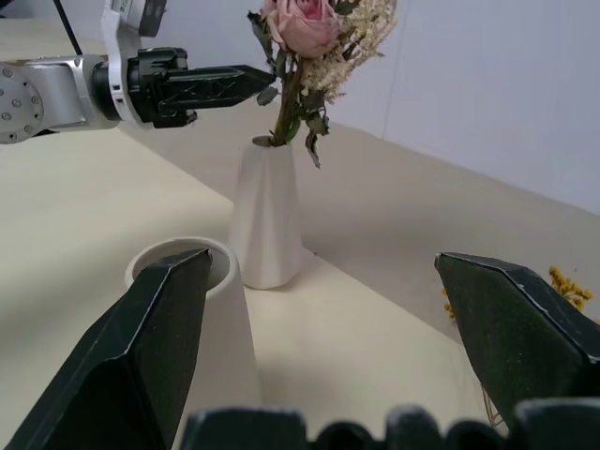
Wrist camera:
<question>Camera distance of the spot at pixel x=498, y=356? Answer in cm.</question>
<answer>Approx. 7.5 cm</answer>
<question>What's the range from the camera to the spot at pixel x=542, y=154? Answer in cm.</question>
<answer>Approx. 56.4 cm</answer>
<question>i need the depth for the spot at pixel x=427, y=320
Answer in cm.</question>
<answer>Approx. 36.7 cm</answer>
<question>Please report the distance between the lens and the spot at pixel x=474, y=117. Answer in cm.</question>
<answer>Approx. 61.6 cm</answer>
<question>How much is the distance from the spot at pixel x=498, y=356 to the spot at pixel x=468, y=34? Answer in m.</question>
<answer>Approx. 0.647 m</answer>
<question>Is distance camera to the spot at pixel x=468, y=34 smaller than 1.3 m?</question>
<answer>Yes</answer>
